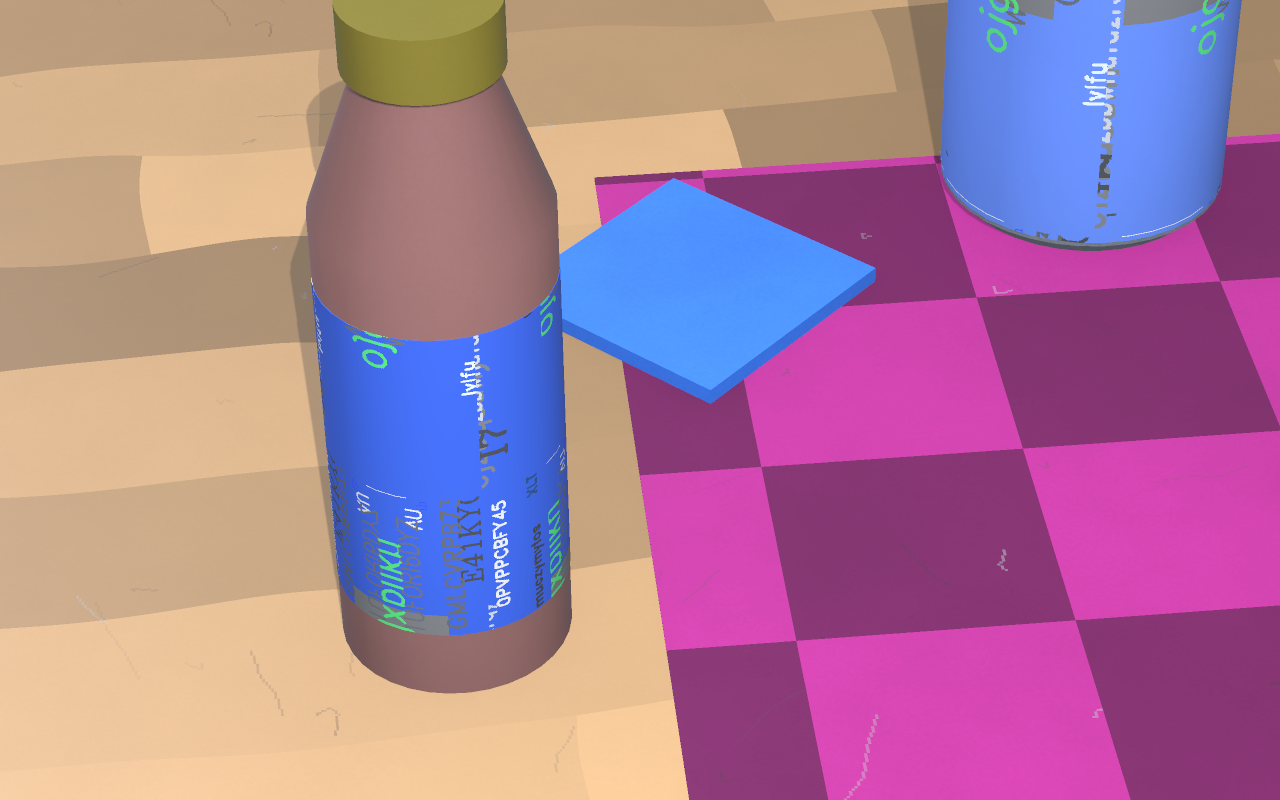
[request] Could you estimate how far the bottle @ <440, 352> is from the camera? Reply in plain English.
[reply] Approximately 0.589 metres.
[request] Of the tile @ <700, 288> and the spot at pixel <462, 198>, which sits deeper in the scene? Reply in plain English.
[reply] The tile @ <700, 288>, by depth.
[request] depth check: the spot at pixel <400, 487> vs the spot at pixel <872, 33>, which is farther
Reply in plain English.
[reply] I'd go with the spot at pixel <872, 33>.
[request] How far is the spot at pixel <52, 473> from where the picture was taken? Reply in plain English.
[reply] Close to 0.695 metres.
